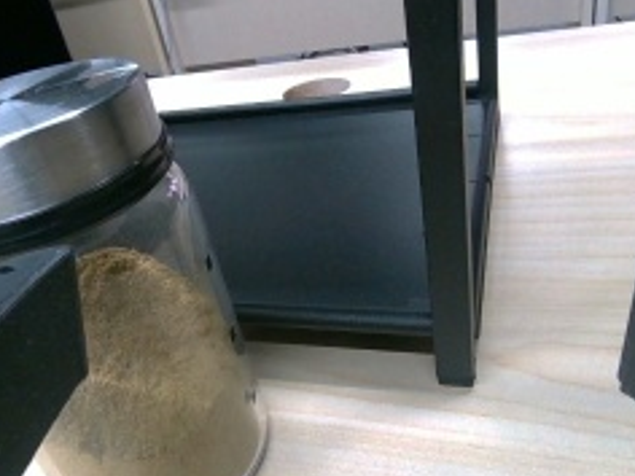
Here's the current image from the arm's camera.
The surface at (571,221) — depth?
18.1 centimeters, roughly.
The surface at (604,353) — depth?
13.4 centimeters, roughly.
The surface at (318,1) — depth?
130.2 centimeters, roughly.
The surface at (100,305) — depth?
8.7 centimeters, roughly.
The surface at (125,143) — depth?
8.3 centimeters, roughly.
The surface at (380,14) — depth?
128.6 centimeters, roughly.
